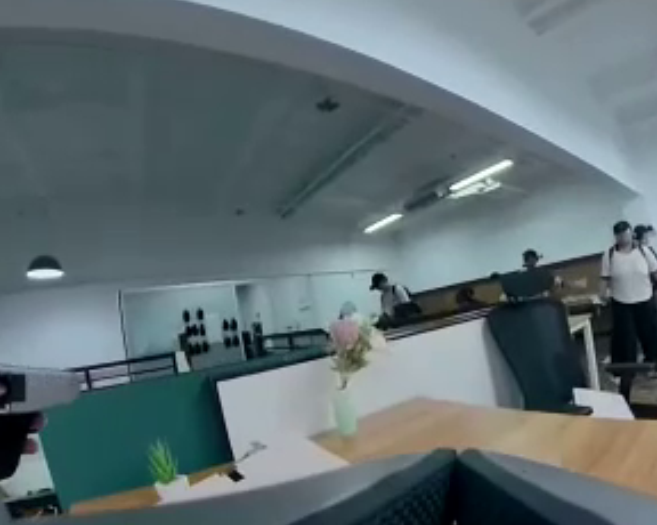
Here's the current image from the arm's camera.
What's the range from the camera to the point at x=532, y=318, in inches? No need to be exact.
53 inches
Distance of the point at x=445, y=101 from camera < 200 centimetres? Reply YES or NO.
YES
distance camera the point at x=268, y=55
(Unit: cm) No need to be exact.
137 centimetres
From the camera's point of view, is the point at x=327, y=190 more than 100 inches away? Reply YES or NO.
YES
